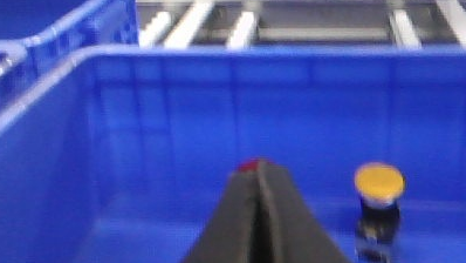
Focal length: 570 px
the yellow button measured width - 3.7cm
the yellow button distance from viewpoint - 43.1cm
